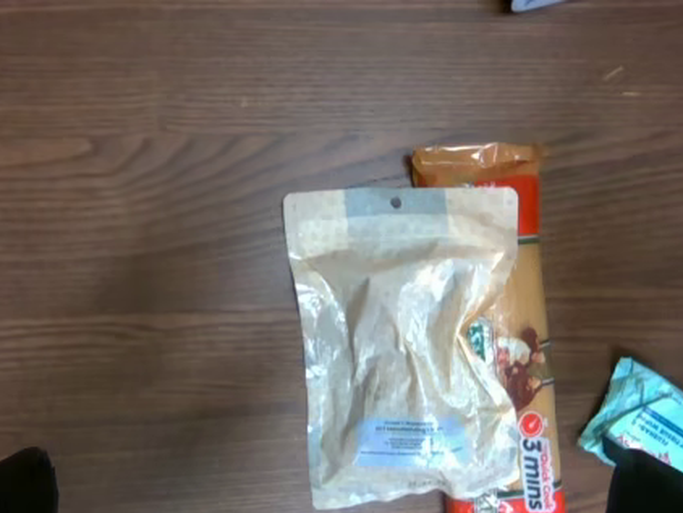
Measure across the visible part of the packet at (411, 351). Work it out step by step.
Real size: about 21.5 cm
Opposite edges: (398, 189), (423, 491)
Size in the image = sqrt((423 - 398)^2 + (491 - 189)^2) = 303 px
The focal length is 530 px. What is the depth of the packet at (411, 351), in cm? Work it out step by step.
Depth = focal length * real size / size in the image = 530 * 21.5 / 303 = 37.6 cm
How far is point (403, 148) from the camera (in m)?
0.389
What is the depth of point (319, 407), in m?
0.387
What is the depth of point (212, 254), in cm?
37.5
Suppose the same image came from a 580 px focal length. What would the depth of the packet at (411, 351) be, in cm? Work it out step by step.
Depth = focal length * real size / size in the image = 580 * 21.5 / 303 = 41.2 cm
